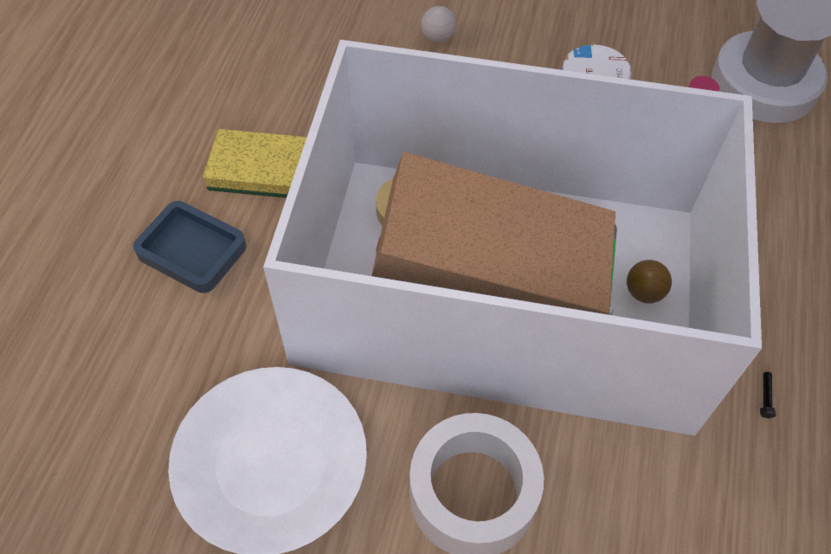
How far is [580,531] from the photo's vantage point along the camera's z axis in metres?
0.719

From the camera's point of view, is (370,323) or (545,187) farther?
(545,187)

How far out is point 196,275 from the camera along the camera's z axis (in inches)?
33.44

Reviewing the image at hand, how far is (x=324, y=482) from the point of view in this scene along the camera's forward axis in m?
0.733

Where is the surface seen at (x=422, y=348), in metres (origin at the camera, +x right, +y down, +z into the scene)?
(0.006, 0.061, 0.722)

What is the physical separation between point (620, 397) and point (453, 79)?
0.331 meters

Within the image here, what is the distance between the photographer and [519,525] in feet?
2.209

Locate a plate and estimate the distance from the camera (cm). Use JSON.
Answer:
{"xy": [267, 461], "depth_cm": 74.5}

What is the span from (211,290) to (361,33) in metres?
0.398

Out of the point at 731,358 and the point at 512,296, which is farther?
the point at 512,296

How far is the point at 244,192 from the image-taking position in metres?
0.906

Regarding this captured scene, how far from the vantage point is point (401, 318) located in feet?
2.249

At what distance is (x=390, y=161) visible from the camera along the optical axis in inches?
36.14

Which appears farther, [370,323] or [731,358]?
[370,323]

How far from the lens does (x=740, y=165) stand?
73.2cm

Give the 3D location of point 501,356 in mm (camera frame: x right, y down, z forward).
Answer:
(72, 66, 707)

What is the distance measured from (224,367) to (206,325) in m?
0.050

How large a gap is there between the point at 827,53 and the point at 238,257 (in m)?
0.750

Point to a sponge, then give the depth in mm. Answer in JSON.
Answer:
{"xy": [253, 163], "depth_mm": 901}
